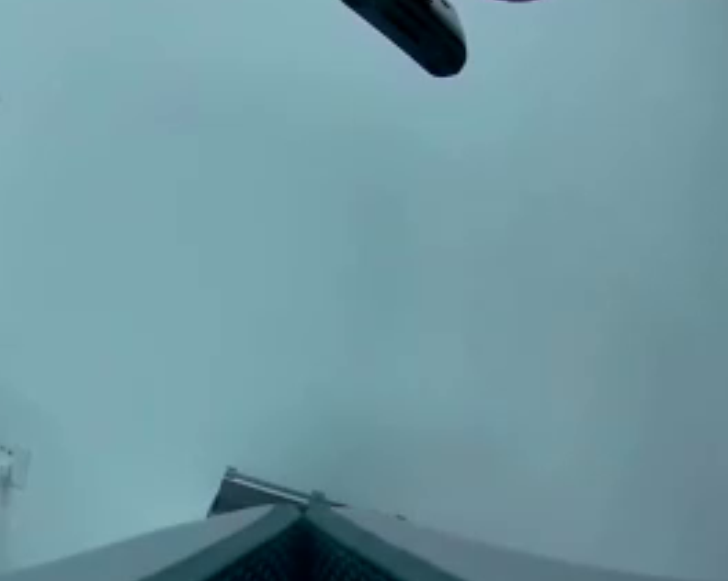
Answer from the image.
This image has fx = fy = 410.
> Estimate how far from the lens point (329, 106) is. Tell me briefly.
Roughly 23.5 inches from the viewpoint.
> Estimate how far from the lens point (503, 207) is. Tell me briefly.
Roughly 25.2 inches from the viewpoint.
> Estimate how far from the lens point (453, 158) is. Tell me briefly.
Roughly 24.7 inches from the viewpoint.
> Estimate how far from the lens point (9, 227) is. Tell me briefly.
Roughly 20.3 inches from the viewpoint.
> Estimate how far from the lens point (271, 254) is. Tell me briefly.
Roughly 23.0 inches from the viewpoint.
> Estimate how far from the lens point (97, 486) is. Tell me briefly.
Roughly 21.4 inches from the viewpoint.
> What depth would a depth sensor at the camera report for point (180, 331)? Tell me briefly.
Roughly 22.2 inches from the viewpoint.
